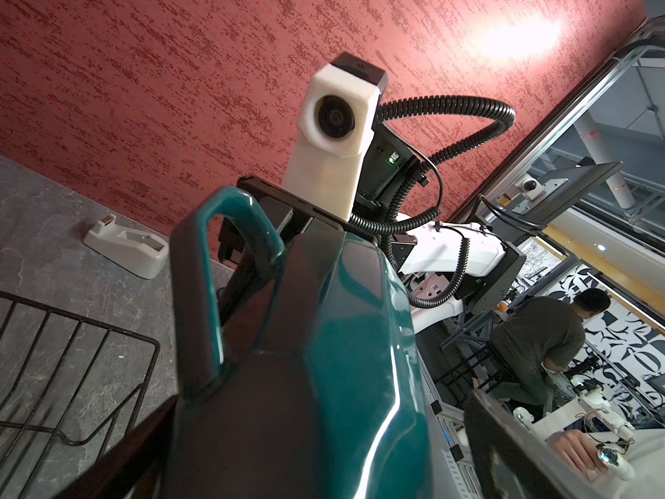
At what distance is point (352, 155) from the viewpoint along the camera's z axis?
146mm

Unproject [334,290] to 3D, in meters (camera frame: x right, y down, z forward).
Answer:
(0.001, 0.012, 0.092)

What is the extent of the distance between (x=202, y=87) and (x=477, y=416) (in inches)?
24.28

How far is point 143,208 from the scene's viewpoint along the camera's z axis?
617 mm

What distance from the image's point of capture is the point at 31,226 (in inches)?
16.42

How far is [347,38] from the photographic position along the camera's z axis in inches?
20.52

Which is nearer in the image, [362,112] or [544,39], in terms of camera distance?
[362,112]

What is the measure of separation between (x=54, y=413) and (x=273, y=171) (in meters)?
0.495

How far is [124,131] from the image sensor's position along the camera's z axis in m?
0.533

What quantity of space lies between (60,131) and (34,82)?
0.076 m

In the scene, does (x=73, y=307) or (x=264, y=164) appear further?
(x=264, y=164)

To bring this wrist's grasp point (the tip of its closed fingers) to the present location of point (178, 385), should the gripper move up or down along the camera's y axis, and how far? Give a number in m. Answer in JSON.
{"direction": "up", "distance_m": 0.017}

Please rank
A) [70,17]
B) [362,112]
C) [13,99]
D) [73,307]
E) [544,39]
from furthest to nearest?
[544,39], [13,99], [70,17], [73,307], [362,112]

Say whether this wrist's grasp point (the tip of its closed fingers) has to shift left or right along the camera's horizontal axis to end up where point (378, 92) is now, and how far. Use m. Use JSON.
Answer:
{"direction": "right", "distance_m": 0.025}

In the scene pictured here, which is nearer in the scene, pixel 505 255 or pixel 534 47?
pixel 505 255

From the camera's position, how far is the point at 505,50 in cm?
58.1

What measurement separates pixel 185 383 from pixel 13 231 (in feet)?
1.769

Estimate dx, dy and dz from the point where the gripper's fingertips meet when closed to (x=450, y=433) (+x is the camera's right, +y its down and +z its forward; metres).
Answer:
(0.321, 0.416, 0.674)

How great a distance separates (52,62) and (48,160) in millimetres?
175

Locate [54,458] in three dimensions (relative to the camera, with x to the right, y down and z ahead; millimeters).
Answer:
(-282, 198, 278)

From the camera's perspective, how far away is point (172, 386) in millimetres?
398

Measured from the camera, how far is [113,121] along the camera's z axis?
521 mm

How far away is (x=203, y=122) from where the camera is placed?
550mm

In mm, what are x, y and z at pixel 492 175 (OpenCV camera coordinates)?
(410, -178, 729)

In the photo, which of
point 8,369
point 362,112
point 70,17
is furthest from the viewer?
point 70,17

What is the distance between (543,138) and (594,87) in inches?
4.95

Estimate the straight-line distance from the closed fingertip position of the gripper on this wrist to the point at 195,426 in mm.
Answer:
45
